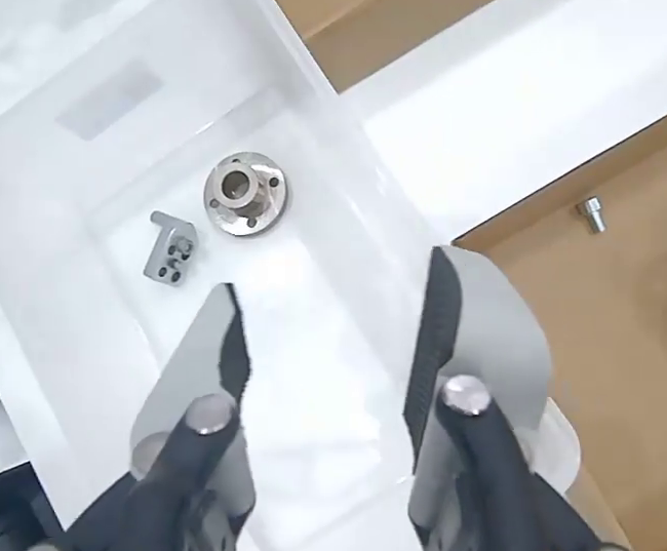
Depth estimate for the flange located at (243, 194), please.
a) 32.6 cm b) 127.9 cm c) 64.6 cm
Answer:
a)
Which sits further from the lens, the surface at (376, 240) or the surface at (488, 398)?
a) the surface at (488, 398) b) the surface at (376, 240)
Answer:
b)
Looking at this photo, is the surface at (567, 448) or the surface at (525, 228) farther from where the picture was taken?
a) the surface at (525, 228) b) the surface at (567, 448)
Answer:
a)
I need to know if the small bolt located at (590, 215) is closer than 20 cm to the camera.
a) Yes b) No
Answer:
b)
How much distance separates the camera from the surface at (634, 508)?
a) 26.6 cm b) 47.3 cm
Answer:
a)
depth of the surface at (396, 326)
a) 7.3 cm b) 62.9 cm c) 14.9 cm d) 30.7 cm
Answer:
d)
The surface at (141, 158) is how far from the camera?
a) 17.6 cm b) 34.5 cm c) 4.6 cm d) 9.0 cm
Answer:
b)
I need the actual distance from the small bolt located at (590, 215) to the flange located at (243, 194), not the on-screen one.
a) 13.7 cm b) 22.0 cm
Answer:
b)
